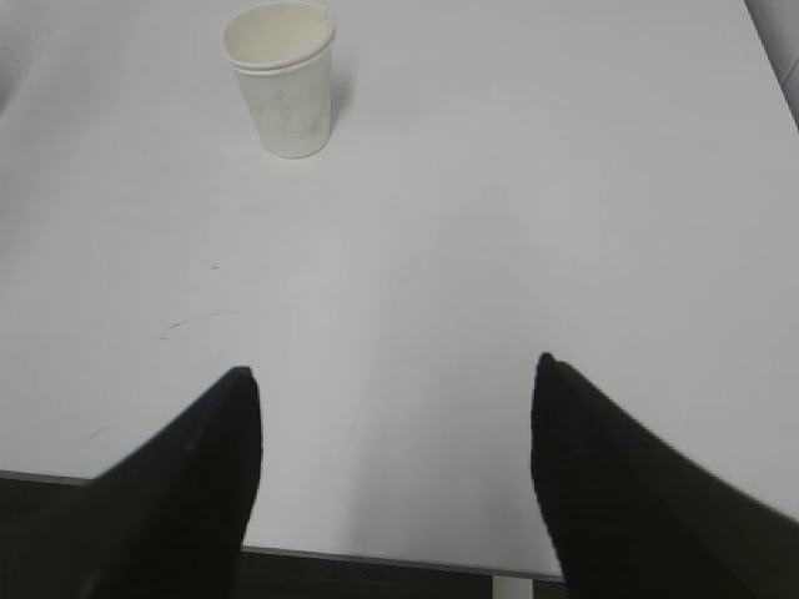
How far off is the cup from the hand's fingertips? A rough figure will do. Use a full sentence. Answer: Distance from the claw tips to the cup is estimated at 38 centimeters.
